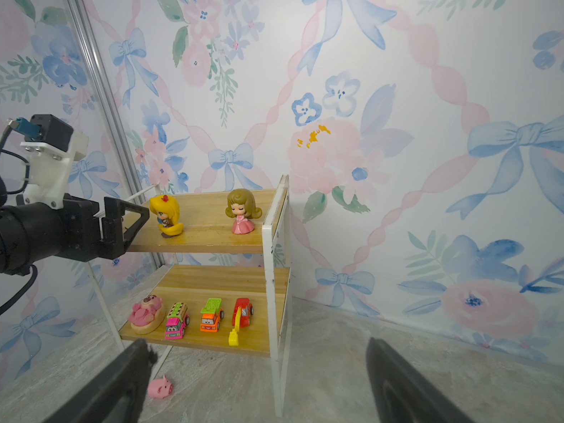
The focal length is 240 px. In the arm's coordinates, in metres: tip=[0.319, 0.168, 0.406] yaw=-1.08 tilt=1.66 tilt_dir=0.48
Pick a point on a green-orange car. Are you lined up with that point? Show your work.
Green-orange car: pixel (211, 314)
Where the gripper would land if it went straight down: below the image
Offset right in the image ≈ -0.100 m
Offset up in the image ≈ 0.247 m
Image right, in the arm's axes = (cos(yaw), sin(yaw)) = (cos(-1.08), sin(-1.08)) = (0.471, -0.882)
Image up, in the arm's axes = (-sin(yaw), cos(yaw)) = (0.882, 0.471)
Move = offset right × image right + offset up × image up = -0.100 × (0.471, -0.882) + 0.247 × (0.882, 0.471) = (0.171, 0.205) m
New position = tip + move = (0.319, 0.168) + (0.171, 0.205) = (0.490, 0.373) m
Distance to move = √(0.171² + 0.205²) = 0.267 m
Lined up (within 0.02 m)? 0.267 ≥ 0.02, so no
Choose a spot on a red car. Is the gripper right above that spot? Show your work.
Red car: pixel (245, 310)
Where the gripper would land if it went straight down: below the image
Offset right in the image ≈ -0.045 m
Offset up in the image ≈ 0.257 m
Image right, in the arm's axes = (cos(yaw), sin(yaw)) = (cos(-1.08), sin(-1.08)) = (0.471, -0.882)
Image up, in the arm's axes = (-sin(yaw), cos(yaw)) = (0.882, 0.471)
Move = offset right × image right + offset up × image up = -0.045 × (0.471, -0.882) + 0.257 × (0.882, 0.471) = (0.205, 0.161) m
New position = tip + move = (0.319, 0.168) + (0.205, 0.161) = (0.524, 0.329) m
Distance to move = √(0.205² + 0.161²) = 0.261 m
Lined up (within 0.02 m)? 0.261 ≥ 0.02, so no
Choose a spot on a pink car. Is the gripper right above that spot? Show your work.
Pink car: pixel (177, 321)
Where the gripper would land if it went straight down: below the image
Offset right in the image ≈ -0.160 m
Offset up in the image ≈ 0.246 m
Image right, in the arm's axes = (cos(yaw), sin(yaw)) = (cos(-1.08), sin(-1.08)) = (0.471, -0.882)
Image up, in the arm's axes = (-sin(yaw), cos(yaw)) = (0.882, 0.471)
Move = offset right × image right + offset up × image up = -0.160 × (0.471, -0.882) + 0.246 × (0.882, 0.471) = (0.142, 0.257) m
New position = tip + move = (0.319, 0.168) + (0.142, 0.257) = (0.461, 0.425) m
Distance to move = √(0.142² + 0.257²) = 0.294 m
Lined up (within 0.02 m)? 0.294 ≥ 0.02, so no
